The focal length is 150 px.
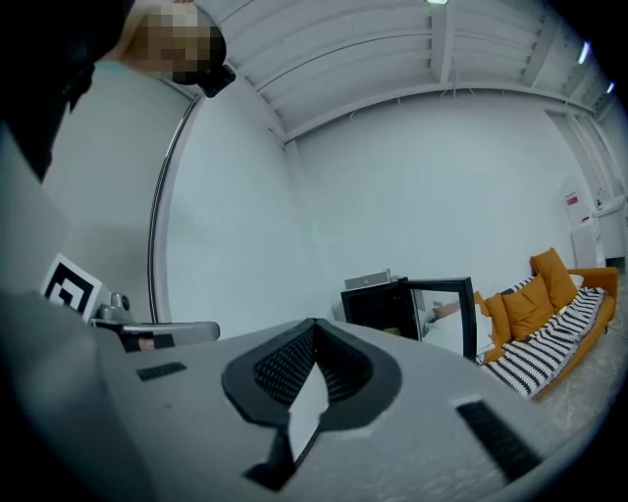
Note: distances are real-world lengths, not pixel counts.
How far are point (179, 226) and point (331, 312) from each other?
1130 mm

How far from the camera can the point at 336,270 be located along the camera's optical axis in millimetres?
1225

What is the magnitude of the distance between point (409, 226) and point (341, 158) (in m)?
0.91

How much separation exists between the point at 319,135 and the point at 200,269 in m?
1.76

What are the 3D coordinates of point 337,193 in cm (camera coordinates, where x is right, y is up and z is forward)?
(19.8, 50.6, 129.7)

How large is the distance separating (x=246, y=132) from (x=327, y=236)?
111.0 cm

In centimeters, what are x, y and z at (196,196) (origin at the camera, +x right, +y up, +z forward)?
(-49.9, 22.1, 50.8)

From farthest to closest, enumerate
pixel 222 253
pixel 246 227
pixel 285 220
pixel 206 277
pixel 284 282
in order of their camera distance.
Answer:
pixel 285 220
pixel 284 282
pixel 246 227
pixel 222 253
pixel 206 277

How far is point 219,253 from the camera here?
55.5 cm

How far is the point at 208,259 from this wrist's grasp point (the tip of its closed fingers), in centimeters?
56.8

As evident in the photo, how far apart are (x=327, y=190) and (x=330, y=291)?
91.9 centimetres

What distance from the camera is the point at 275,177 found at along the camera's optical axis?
119.3 cm

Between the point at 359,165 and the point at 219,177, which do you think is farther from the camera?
the point at 359,165

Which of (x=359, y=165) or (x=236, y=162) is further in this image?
(x=359, y=165)

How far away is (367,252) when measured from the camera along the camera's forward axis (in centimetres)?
114.0

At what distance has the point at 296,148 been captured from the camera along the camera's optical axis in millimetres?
1505

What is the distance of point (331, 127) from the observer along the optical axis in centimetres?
140.9

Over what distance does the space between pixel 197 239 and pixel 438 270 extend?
1.44 m

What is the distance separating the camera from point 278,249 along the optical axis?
3.150ft

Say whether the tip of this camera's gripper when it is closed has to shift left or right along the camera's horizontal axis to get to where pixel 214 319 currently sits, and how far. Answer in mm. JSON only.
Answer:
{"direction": "left", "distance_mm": 359}

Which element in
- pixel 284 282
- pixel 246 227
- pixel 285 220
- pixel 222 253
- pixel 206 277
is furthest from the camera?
pixel 285 220

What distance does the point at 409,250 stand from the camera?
1.01 m

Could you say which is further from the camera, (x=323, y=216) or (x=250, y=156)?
(x=323, y=216)

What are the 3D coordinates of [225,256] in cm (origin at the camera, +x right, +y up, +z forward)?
(-38.7, -3.2, 58.0)

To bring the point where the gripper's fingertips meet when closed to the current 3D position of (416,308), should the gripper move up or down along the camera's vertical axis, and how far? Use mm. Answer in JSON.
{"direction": "down", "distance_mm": 250}

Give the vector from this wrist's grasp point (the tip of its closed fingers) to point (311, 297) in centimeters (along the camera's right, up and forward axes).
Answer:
(-2.4, -33.9, 105.4)

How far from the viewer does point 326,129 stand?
1430 mm
